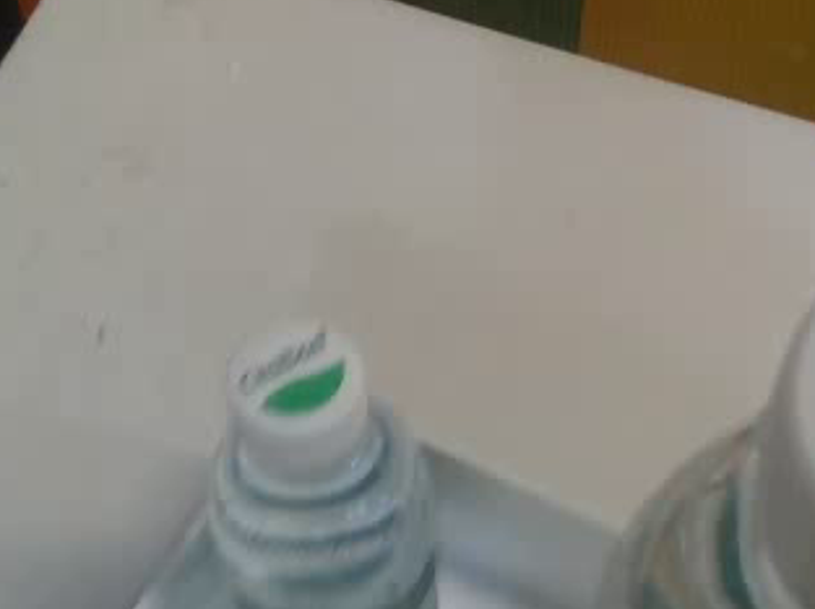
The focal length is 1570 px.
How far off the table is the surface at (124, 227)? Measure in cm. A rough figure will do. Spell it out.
zero centimetres
